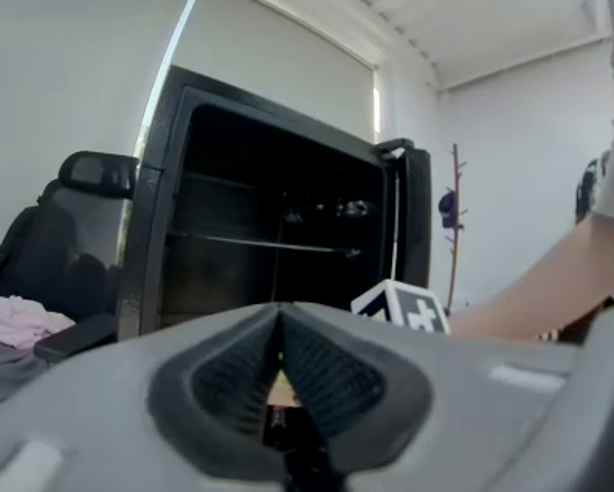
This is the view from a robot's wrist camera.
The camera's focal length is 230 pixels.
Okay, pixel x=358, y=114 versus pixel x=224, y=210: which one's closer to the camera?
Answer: pixel x=224, y=210
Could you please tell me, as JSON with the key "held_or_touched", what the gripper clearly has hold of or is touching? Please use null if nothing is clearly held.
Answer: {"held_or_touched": null}
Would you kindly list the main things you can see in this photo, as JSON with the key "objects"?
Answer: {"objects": ["gripper", "black open cabinet or fridge", "black office chair", "pink cloth", "coat rack", "dark cap", "white cube with black markings", "person's arm"]}
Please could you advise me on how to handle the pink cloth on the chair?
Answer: Pinch a raised fold of the cloth gently, then lift it slowly straight up so that it doesn't snag on the chair's armrest.
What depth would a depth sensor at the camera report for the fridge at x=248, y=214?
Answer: 21.8 inches
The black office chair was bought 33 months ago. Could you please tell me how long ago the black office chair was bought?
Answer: The black office chair was bought 33 months ago.
